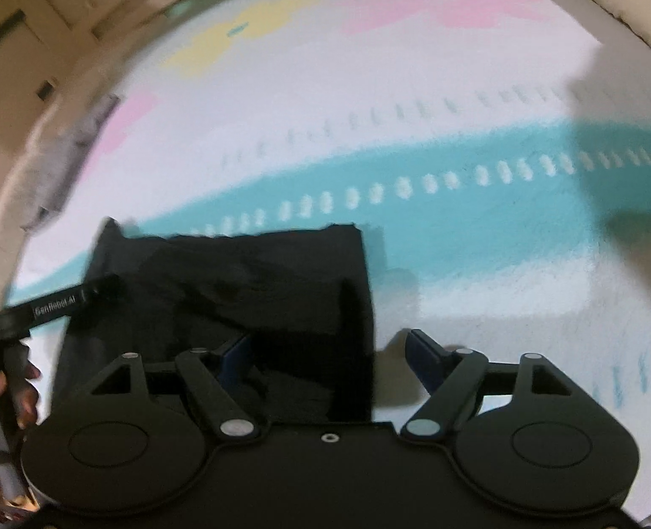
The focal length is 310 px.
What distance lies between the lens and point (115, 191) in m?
0.35

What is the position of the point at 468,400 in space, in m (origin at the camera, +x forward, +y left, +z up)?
(0.067, -0.035, -0.034)

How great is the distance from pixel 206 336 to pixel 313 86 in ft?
0.84

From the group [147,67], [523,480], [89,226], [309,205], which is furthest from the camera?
[147,67]

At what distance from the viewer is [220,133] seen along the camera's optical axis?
0.31 metres

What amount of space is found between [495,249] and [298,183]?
14.9 centimetres

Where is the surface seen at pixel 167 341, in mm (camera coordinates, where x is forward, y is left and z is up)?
(190, 107, -52)

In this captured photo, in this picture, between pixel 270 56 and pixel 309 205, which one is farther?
pixel 270 56

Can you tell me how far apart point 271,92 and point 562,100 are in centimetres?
28.9

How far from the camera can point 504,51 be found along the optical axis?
221mm

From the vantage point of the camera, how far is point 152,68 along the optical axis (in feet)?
1.74

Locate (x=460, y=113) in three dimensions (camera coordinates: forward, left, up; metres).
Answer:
(0.210, -0.104, 0.118)

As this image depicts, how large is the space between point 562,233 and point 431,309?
9.5 cm

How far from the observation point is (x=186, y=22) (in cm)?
63.4

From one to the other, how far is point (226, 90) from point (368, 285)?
331mm

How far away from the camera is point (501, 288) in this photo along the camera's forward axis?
15.4 centimetres

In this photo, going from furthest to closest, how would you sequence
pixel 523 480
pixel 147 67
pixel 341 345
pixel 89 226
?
pixel 147 67 → pixel 89 226 → pixel 341 345 → pixel 523 480

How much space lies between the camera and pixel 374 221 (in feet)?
0.65

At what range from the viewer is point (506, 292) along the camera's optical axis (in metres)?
0.15

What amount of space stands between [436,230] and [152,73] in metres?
0.67

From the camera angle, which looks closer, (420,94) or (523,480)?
(523,480)

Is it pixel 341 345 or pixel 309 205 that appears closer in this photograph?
pixel 341 345

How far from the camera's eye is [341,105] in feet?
0.85
